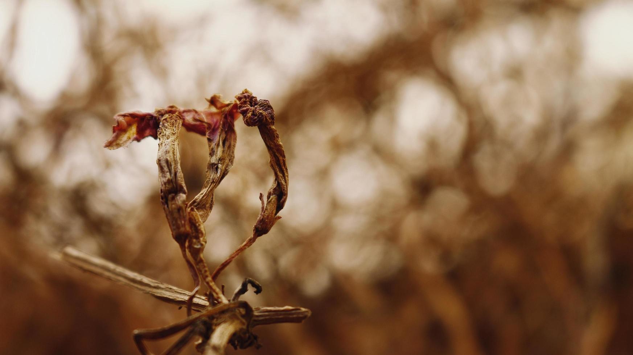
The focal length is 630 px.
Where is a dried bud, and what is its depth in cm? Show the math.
Position in the image: (254, 110)
Opposite edges: (236, 95), (274, 124)
Apparent size = sqrt((274 - 236)^2 + (124 - 95)^2) = 48 px
Actual size ≈ 1.1 cm
Distance = focal length * actual size / apparent size = 630 * 1.1 / 48 = 14.4 cm
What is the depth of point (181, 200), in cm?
13.8
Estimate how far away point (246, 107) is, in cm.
14.9
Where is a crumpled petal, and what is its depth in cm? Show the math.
Position in the image: (152, 121)
Opposite edges: (112, 131), (236, 110)
Apparent size = sqrt((236 - 112)^2 + (131 - 110)^2) = 126 px
Actual size ≈ 3.1 cm
Distance = focal length * actual size / apparent size = 630 * 3.1 / 126 = 15.5 cm
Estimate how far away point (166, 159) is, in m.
0.14
